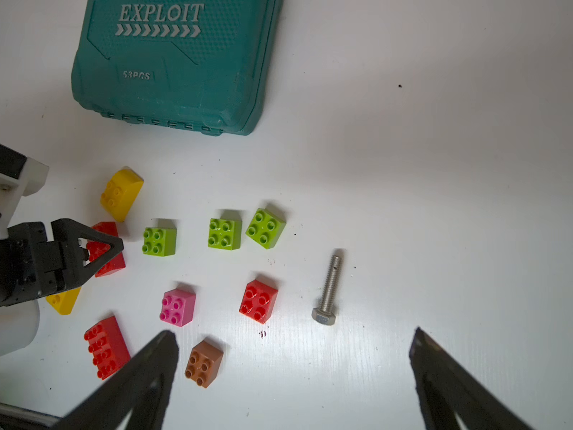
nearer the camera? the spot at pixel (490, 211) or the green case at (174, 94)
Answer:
The spot at pixel (490, 211)
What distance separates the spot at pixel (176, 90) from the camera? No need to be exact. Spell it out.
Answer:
Twenty-six centimetres
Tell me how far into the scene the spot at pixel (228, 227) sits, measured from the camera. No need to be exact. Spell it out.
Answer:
Twenty-seven centimetres
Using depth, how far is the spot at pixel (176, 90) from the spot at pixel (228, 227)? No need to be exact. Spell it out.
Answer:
Fifteen centimetres
